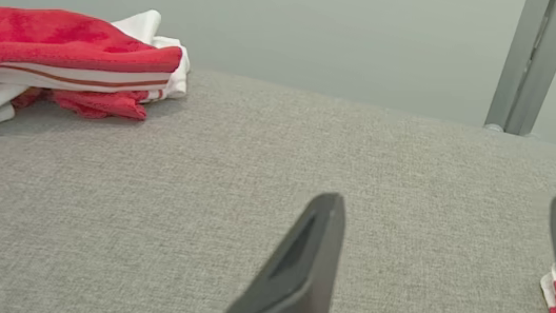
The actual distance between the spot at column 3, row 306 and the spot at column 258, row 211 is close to 116 mm.
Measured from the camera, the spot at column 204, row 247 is 266 mm away.
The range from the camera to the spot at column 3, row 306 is 236 mm.
